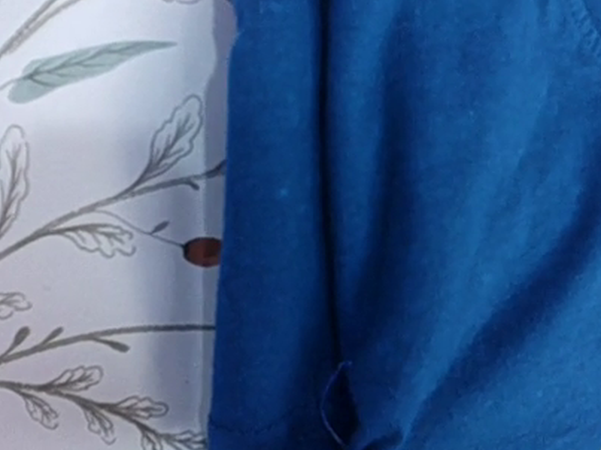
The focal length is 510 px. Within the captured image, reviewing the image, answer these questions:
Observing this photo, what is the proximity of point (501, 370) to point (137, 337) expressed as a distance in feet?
0.294

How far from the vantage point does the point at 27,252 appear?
0.079m

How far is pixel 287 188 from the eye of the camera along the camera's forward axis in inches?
3.70

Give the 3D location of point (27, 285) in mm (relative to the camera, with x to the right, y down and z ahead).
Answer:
(-48, 10, 80)

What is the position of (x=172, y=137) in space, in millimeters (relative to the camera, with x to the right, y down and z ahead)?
(-23, -15, 88)

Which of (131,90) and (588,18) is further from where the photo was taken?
(588,18)

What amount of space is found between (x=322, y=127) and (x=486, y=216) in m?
0.046

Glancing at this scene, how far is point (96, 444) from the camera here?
87mm

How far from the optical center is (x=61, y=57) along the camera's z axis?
0.257ft

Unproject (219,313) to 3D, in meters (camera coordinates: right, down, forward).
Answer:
(-0.015, 0.016, 0.094)

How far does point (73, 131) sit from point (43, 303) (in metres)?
0.030

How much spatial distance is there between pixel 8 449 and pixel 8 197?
47mm

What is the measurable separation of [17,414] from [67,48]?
0.215 feet

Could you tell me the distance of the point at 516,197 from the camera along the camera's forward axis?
12.0 centimetres

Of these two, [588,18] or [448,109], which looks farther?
[588,18]

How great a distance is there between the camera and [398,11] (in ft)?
0.318

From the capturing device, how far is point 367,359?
0.103 metres

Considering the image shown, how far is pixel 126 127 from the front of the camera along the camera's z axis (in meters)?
0.084

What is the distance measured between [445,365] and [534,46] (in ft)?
0.277

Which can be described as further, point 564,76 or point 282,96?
point 564,76

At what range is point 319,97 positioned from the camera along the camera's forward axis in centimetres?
9.6
